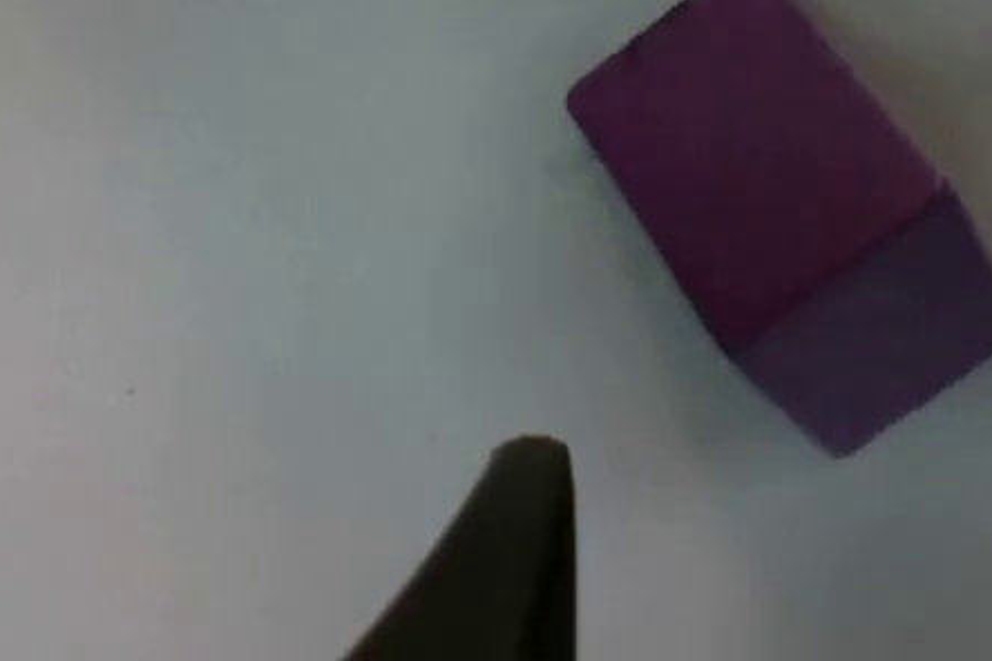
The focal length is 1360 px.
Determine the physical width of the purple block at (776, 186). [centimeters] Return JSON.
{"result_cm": 3.0}
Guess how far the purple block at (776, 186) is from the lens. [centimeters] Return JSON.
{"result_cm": 14.9}
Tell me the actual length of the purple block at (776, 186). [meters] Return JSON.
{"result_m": 0.059}
